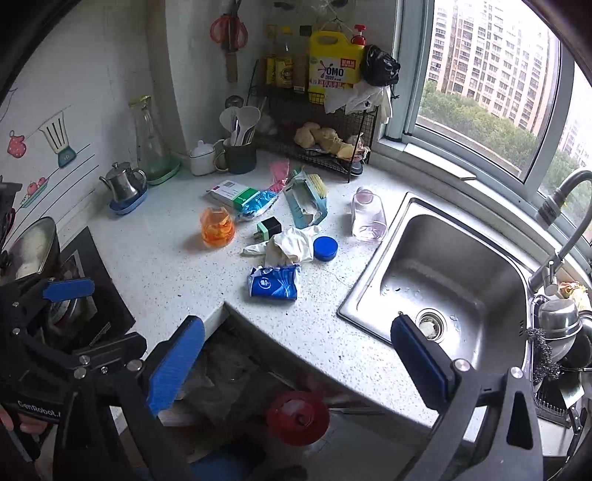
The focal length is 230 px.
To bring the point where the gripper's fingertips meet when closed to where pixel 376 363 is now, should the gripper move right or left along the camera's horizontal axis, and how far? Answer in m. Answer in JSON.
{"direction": "right", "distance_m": 0.109}

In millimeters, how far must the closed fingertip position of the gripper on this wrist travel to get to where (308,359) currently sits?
187

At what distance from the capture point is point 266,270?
35.0cm

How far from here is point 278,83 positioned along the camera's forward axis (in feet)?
1.702

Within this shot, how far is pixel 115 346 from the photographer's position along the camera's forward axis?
0.282 ft

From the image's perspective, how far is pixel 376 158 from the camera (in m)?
0.592

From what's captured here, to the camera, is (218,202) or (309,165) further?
(309,165)

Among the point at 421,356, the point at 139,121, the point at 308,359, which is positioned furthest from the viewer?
the point at 139,121

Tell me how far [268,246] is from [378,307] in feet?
0.678

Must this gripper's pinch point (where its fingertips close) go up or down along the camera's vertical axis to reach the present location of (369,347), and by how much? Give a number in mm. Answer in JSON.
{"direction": "down", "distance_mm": 98}

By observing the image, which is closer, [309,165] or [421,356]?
[421,356]

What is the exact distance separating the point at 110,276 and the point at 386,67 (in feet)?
2.379

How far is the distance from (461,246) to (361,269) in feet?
1.115

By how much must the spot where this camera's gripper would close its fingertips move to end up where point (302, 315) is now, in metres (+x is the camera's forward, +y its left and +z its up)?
(0.194, -0.006, -0.056)

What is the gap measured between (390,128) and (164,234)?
66.7 centimetres

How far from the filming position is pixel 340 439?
0.724 meters

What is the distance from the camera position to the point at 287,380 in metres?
0.828

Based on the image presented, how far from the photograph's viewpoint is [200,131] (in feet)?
1.816

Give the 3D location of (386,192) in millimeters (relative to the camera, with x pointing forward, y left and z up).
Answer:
(526, -224, 149)

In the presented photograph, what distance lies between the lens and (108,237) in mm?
419

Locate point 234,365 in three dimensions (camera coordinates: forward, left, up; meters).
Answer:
(0.734, 0.232, -0.412)

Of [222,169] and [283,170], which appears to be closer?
[283,170]

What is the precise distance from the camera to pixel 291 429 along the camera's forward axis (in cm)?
63.8

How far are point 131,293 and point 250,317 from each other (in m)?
0.238

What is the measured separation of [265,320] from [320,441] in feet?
2.737

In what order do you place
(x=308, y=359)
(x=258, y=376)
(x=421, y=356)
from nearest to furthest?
(x=421, y=356) < (x=308, y=359) < (x=258, y=376)

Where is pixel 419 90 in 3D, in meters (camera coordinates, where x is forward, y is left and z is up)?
(0.440, -0.340, 0.449)
